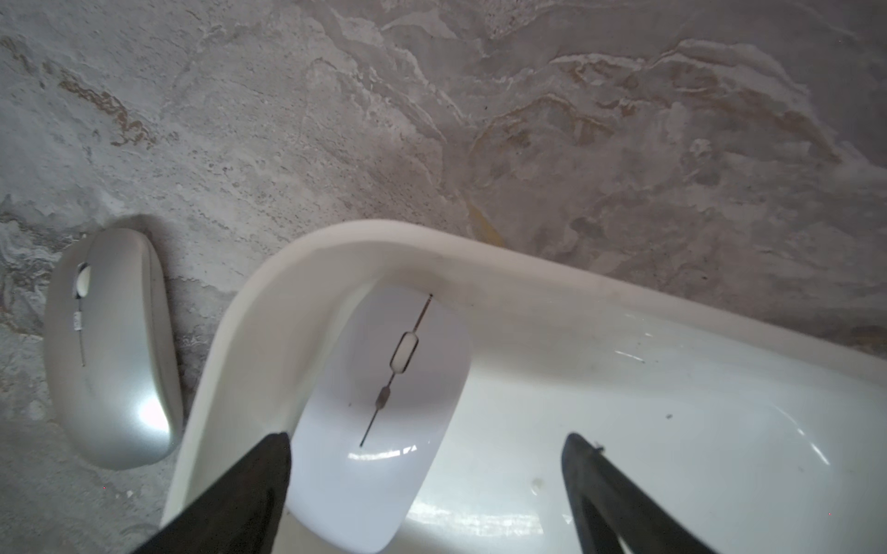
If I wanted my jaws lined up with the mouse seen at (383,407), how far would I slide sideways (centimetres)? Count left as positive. +1.7
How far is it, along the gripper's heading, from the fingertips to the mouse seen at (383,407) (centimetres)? 2.5
